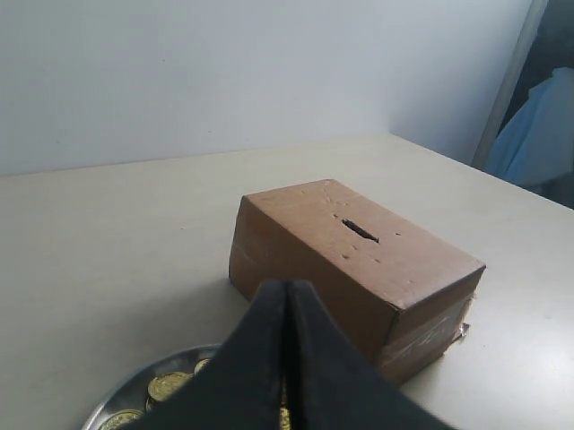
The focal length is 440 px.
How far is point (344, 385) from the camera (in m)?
0.07
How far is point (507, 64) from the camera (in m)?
1.38
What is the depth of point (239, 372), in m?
0.07
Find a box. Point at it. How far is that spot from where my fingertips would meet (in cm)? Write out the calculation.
Where the fingertips would meet: pixel (291, 312), depth ≈ 12.0 cm
Box: pixel (393, 284), depth ≈ 33.8 cm
Ahead = object depth − fingertip depth = 33.8 − 12.0 = 21.8 cm
Right of the fingertips ≈ 8.1 cm
Down from the fingertips ≈ 3.6 cm
Straight-line distance = √(ahead² + right² + down²) = √(21.8² + 8.1² + 3.6²) = 23.5 cm
